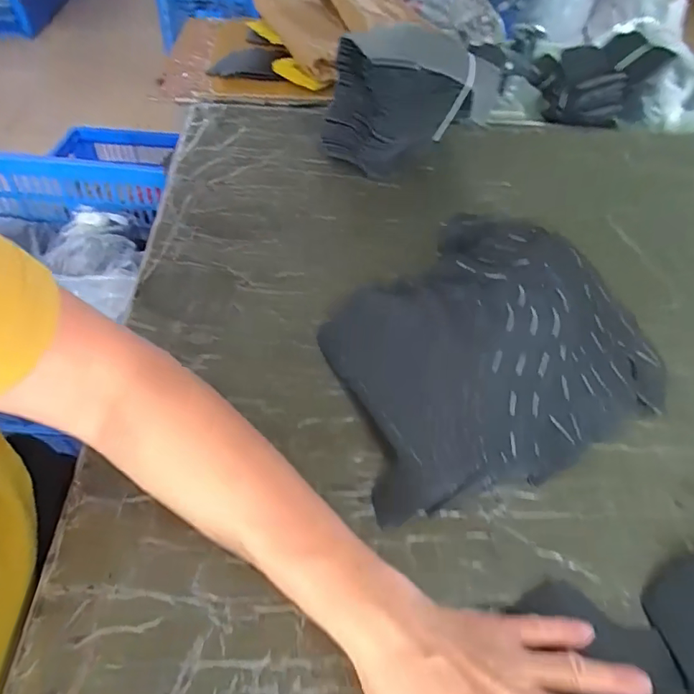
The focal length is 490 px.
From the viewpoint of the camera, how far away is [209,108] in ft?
2.17

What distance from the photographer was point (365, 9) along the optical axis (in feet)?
2.98

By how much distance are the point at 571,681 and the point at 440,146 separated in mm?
613

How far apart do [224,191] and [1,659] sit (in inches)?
17.86

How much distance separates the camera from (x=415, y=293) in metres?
0.43

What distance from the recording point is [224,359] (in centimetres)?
41.6

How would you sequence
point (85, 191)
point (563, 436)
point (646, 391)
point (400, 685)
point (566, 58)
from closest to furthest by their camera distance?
point (400, 685), point (563, 436), point (646, 391), point (566, 58), point (85, 191)

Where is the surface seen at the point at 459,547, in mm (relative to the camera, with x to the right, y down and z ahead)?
(79, 140, 341)

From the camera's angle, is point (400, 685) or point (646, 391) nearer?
point (400, 685)

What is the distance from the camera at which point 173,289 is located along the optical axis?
459mm

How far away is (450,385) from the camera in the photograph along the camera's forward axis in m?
0.39

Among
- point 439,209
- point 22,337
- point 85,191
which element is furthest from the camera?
point 85,191

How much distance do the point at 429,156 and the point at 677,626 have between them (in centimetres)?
56.2

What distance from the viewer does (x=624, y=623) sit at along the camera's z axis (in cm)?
31.9

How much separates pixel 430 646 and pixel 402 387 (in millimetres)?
186

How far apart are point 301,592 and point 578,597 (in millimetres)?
191

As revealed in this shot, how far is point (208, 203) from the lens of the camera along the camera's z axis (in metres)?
0.54

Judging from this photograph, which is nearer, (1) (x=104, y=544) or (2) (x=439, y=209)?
(1) (x=104, y=544)

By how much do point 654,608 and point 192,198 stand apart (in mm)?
549

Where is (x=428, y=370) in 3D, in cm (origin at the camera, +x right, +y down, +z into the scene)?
(6.5, 1.9, 39.3)

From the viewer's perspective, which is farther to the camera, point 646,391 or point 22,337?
point 646,391

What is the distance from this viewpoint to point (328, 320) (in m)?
0.45

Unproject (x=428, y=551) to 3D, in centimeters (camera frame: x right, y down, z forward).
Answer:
(5.6, 14.2, 34.0)
